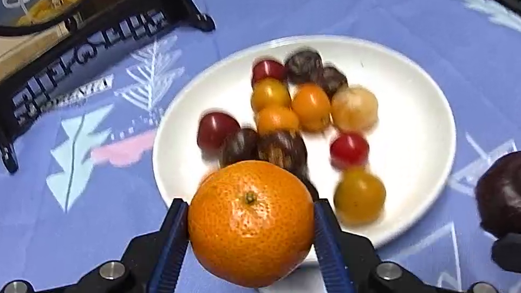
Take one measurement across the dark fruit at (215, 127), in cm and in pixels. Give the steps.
True span: about 3.7 cm
Endpoints: (199, 147), (227, 114)
Span in the image = sqrt((227 - 199)^2 + (147 - 114)^2) = 43 px
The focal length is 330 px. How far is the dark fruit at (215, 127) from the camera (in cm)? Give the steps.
Depth = focal length * true span / span in the image = 330 * 3.7 / 43 = 28.4 cm
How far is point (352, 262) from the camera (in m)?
0.082
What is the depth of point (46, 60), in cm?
42.8
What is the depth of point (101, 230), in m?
0.272
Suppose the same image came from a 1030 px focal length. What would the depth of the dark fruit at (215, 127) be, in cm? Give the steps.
Depth = focal length * true span / span in the image = 1030 * 3.7 / 43 = 88.6 cm
